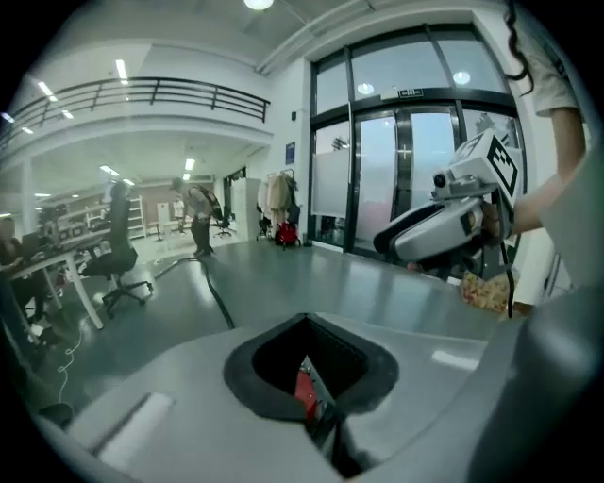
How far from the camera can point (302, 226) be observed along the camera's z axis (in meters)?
2.828

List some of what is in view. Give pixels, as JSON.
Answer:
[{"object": "railed balcony", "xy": [142, 95]}]

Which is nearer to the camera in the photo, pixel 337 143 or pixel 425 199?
pixel 425 199

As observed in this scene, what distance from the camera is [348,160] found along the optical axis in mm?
2095

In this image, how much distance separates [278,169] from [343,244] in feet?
6.851

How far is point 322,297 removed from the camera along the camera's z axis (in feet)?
4.220

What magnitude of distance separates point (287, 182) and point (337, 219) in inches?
44.06

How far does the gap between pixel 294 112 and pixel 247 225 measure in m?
2.779

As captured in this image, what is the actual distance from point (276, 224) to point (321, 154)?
162.5cm

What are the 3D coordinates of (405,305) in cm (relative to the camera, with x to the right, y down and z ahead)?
(92.5, 56.7, 107.8)

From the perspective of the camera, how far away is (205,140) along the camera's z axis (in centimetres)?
219.8

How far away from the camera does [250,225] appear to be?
3.550 m

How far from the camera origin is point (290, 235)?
2685mm

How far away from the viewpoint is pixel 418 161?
55.53 inches

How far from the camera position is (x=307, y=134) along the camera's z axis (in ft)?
7.722

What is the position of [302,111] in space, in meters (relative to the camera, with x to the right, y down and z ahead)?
(-0.028, -2.488, 2.118)

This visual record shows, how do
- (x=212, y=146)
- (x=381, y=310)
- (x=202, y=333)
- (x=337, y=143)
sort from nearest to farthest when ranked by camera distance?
(x=202, y=333) → (x=381, y=310) → (x=337, y=143) → (x=212, y=146)
